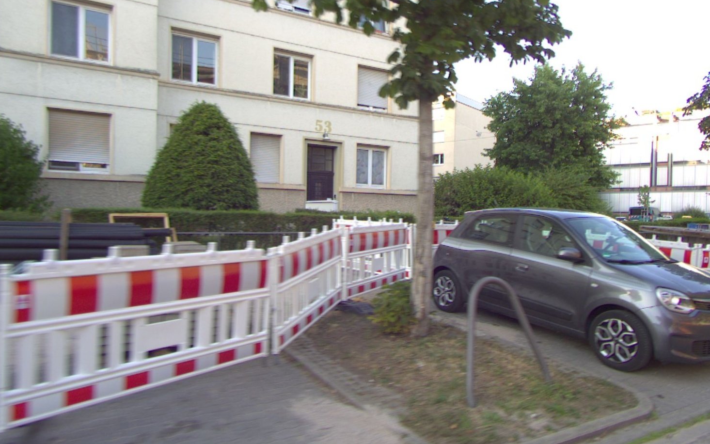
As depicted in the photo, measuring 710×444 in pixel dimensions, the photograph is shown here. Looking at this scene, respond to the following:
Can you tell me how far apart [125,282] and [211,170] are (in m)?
7.43

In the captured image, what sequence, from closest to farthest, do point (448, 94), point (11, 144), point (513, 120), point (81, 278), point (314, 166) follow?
point (81, 278) → point (448, 94) → point (11, 144) → point (314, 166) → point (513, 120)

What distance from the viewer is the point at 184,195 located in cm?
1015

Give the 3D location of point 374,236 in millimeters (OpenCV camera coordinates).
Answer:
(299, 214, 7427)

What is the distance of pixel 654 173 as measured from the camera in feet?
255

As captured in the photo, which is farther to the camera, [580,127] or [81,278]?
[580,127]

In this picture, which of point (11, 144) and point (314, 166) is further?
point (314, 166)

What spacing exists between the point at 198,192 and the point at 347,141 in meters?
9.19

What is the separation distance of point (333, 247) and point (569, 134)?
28.8 metres

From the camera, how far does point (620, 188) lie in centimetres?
8005

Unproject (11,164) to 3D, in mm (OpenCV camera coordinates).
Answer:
(-7386, -1192, 9911)

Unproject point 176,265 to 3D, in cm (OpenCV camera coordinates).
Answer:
(-139, 32, 365)

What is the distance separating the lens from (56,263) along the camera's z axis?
631 centimetres

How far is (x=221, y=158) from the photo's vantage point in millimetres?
10609

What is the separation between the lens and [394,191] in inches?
778

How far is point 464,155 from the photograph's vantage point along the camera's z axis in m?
61.6

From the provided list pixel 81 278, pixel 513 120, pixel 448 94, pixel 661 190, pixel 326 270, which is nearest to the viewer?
pixel 81 278

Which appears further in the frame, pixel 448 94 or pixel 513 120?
pixel 513 120

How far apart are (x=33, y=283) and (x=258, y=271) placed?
1.84m

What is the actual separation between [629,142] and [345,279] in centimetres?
8582

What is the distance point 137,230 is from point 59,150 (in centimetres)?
825

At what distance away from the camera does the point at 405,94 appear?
5.19 m

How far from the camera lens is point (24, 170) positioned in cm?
1030
